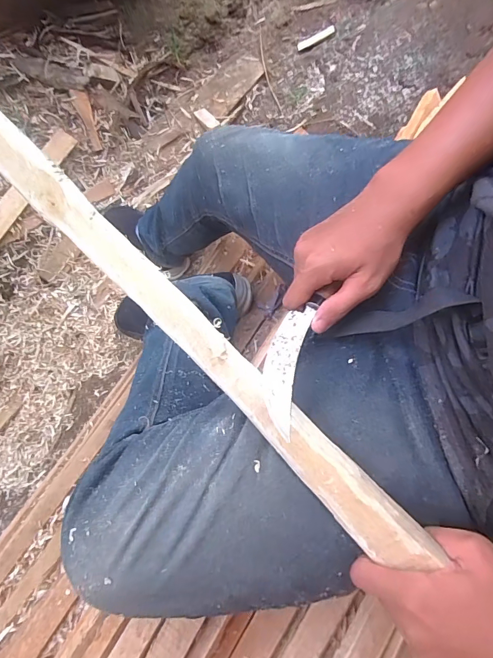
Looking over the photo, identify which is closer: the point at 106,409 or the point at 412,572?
the point at 412,572

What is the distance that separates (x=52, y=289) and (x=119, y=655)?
0.764m

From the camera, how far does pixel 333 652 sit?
41.8 centimetres

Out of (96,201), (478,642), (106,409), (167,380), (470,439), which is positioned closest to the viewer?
(478,642)

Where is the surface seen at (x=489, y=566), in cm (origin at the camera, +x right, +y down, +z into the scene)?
(15.2, 15.1, 26.6)

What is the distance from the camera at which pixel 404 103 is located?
1.129m

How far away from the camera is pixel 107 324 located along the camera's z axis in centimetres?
92.0

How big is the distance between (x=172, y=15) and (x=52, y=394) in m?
1.107

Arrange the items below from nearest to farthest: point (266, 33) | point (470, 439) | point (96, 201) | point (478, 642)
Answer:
point (478, 642) → point (470, 439) → point (96, 201) → point (266, 33)

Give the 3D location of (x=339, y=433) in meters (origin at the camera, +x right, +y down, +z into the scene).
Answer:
(0.073, 0.085, 0.324)

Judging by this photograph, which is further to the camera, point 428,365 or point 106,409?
point 106,409

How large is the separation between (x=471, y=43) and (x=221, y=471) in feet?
4.934

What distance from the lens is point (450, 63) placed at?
3.905 feet

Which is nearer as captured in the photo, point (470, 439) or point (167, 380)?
point (470, 439)

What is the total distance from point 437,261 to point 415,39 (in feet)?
3.948

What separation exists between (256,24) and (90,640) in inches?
62.15

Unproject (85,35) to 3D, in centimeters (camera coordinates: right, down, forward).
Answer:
(-44.5, -80.5, 99.9)

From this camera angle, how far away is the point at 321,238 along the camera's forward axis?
0.326 metres

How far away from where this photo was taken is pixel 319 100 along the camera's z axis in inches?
44.27

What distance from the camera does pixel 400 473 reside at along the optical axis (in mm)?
319

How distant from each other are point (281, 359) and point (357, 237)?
11.4 cm

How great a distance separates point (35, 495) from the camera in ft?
2.117

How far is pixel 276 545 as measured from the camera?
0.985ft
